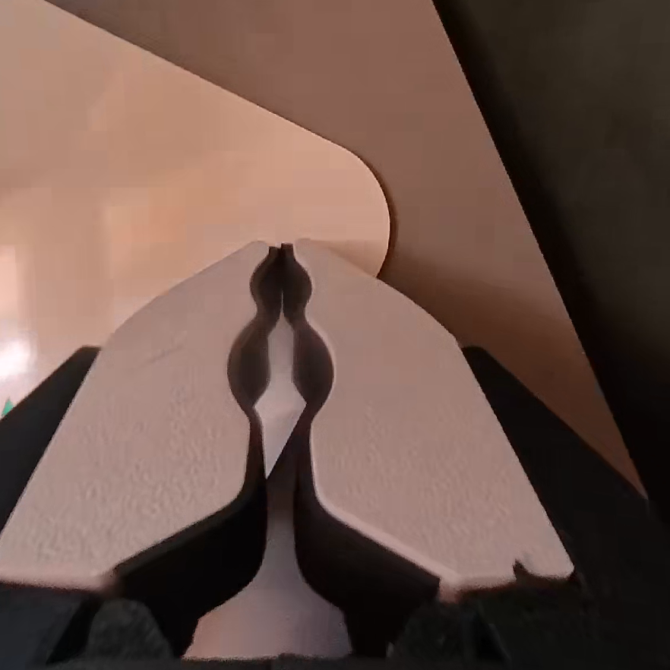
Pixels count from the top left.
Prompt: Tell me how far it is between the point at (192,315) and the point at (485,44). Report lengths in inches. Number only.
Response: 4.0

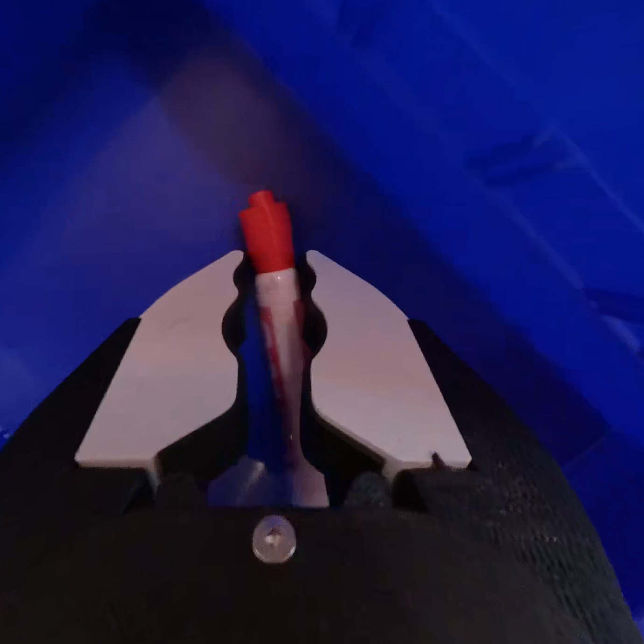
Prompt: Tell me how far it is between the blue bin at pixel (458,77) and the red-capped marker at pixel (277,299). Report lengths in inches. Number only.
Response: 3.1

